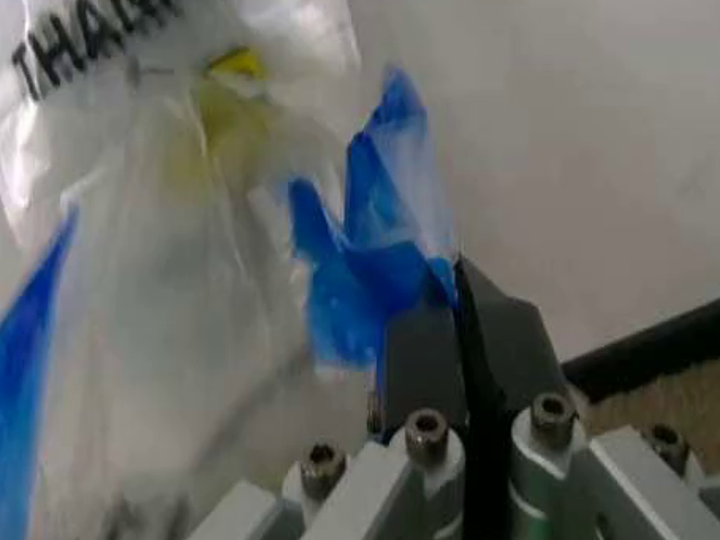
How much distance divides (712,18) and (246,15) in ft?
1.10

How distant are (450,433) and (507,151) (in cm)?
36.6

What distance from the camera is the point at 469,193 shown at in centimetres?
44.3

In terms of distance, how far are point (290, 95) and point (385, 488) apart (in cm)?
32.8

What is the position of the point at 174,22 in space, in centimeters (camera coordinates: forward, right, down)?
(37.9, -13.1, -13.2)

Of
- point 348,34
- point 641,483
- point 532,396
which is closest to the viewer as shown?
point 641,483

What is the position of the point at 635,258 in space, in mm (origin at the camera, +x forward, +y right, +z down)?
(451, 251, -8)

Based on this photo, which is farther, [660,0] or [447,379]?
[660,0]

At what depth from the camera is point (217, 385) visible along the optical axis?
46.7cm

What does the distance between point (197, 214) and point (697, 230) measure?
42.7 cm

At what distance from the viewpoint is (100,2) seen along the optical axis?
0.37 metres

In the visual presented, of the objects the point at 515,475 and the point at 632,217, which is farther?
the point at 632,217

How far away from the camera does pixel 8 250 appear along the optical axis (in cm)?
52.5

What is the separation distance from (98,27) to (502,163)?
0.31m

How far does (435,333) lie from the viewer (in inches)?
4.36

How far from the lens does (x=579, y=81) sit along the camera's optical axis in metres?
0.39

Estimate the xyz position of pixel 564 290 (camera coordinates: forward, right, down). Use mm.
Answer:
(472, 193, 15)

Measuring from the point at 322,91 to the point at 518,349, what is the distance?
10.49 inches

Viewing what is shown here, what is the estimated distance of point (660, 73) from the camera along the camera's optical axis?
383mm

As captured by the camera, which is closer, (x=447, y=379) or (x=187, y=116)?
(x=447, y=379)

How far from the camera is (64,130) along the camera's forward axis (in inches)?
15.08

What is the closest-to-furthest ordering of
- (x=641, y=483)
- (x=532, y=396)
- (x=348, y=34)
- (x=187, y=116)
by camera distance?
1. (x=641, y=483)
2. (x=532, y=396)
3. (x=348, y=34)
4. (x=187, y=116)

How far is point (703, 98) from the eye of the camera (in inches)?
15.27
